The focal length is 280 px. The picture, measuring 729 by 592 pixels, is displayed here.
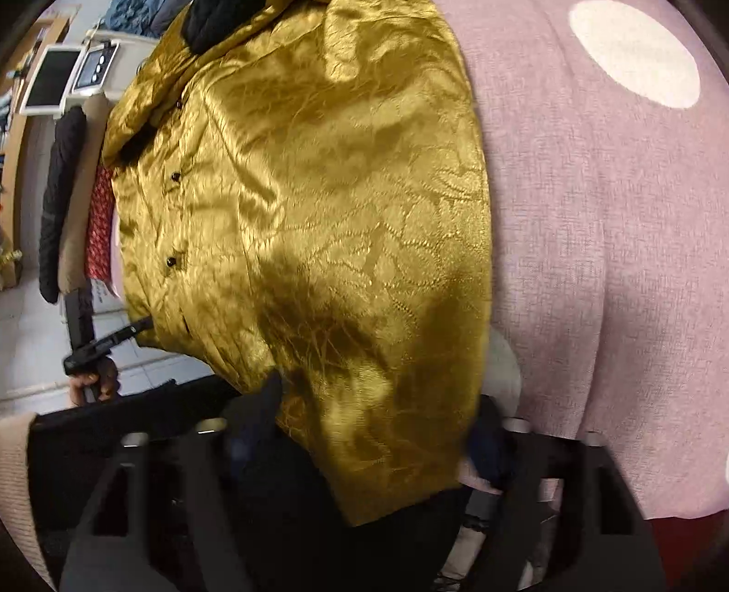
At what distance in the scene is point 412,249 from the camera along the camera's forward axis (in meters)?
0.11

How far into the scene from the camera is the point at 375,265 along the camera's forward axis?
116 millimetres

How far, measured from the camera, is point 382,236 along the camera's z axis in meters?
0.11

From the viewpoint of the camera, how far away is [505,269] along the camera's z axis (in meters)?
0.11

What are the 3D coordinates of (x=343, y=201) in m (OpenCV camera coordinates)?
(-0.009, -0.041, 0.119)

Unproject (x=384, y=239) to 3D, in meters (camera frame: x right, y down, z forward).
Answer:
(0.008, -0.023, 0.114)

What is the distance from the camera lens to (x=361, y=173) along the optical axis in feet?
0.38

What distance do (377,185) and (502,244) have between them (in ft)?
0.20

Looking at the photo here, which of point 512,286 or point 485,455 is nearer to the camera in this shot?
point 485,455

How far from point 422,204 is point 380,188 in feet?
0.06

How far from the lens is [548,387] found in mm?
106

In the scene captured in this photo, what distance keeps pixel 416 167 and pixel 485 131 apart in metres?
0.04

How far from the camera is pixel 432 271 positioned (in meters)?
0.11

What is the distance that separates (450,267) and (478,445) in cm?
6.8

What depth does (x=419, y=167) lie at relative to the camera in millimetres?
107

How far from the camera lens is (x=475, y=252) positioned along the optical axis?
0.340 feet

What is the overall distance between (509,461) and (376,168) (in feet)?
0.40

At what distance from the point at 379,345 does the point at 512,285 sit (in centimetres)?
6.3

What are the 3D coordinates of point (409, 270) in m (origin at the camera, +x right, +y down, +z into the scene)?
(0.018, -0.010, 0.112)
